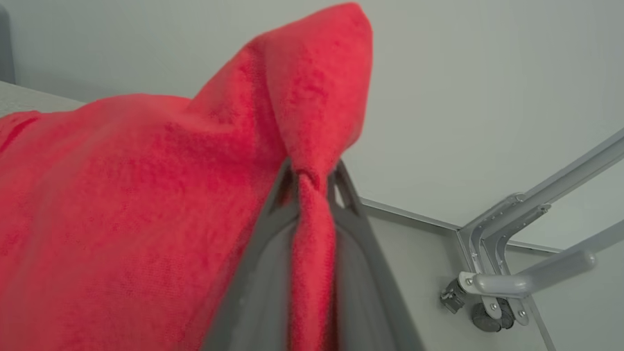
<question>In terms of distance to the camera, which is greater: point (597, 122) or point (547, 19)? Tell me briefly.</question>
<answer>Point (597, 122).</answer>
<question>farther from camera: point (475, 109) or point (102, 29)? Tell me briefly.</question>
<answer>Point (475, 109) lies farther out.</answer>
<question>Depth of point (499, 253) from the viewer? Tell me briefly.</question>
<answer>Maybe 771mm.</answer>
